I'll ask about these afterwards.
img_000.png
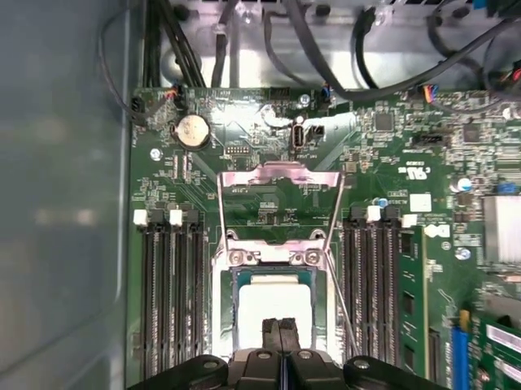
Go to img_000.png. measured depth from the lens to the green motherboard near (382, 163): 8.3 inches
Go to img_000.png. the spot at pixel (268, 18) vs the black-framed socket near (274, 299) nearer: the black-framed socket near (274, 299)
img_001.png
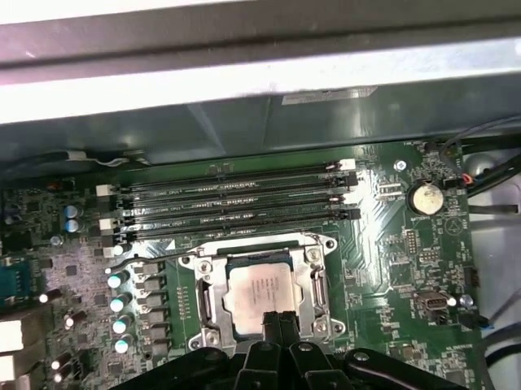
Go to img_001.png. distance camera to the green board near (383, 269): 8.5 inches
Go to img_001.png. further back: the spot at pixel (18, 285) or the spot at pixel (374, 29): the spot at pixel (18, 285)
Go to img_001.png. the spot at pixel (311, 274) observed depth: 8.2 inches
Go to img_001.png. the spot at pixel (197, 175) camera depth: 8.3 inches
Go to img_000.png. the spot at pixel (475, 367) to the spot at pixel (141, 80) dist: 10.9 inches
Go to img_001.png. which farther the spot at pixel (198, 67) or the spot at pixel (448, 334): the spot at pixel (448, 334)
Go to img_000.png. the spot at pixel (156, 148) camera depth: 8.2 inches
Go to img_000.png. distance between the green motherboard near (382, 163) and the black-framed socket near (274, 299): 4.4 inches
